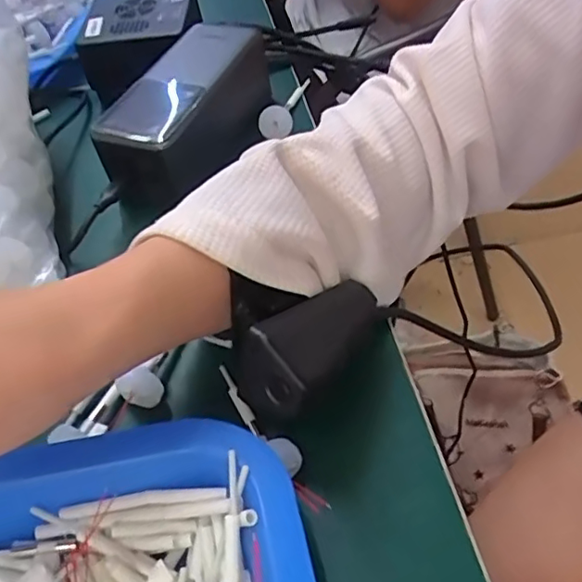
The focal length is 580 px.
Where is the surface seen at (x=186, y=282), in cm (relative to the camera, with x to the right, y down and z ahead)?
(-3.7, -0.3, 20.6)

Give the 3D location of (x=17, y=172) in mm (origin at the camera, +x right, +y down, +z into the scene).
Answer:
(-143, -62, 303)

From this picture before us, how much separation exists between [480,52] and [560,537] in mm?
317

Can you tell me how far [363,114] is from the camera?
11.18 inches

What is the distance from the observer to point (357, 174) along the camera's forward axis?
256 mm

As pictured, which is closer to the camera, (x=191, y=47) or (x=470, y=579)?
(x=470, y=579)

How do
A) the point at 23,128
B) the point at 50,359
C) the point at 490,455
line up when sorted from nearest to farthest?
the point at 50,359, the point at 23,128, the point at 490,455

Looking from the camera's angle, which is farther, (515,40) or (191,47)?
(191,47)

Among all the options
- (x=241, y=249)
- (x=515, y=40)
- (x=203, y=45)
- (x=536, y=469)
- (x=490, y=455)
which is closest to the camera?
(x=241, y=249)

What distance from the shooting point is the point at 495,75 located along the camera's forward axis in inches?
10.27

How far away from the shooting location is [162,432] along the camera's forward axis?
0.219m

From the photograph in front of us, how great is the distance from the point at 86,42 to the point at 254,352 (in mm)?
293

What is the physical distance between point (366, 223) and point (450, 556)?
13.6cm

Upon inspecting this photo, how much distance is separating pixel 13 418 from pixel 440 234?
0.216 m

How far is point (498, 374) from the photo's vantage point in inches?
32.18

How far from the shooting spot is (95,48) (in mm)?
395

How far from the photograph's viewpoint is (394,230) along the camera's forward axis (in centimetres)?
27.2

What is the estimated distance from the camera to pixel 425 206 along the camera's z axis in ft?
0.927

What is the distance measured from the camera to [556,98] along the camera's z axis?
10.22 inches

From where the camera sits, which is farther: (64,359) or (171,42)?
(171,42)

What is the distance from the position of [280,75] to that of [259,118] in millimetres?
72

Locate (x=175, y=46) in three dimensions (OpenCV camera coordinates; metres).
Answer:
(-0.075, -0.158, 0.376)

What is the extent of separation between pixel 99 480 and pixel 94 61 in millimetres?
300
